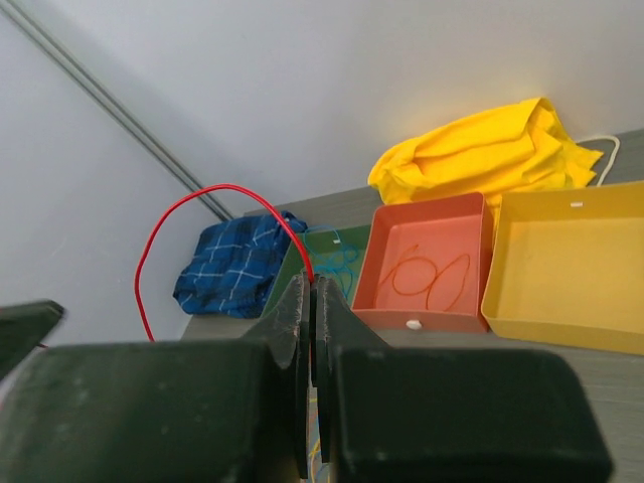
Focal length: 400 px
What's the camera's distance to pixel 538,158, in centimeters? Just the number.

55.7

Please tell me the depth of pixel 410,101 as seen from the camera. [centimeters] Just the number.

66.1

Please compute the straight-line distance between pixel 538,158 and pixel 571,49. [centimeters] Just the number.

14.7

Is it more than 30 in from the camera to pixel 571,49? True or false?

false

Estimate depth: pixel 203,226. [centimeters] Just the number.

104.1

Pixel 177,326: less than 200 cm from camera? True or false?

true

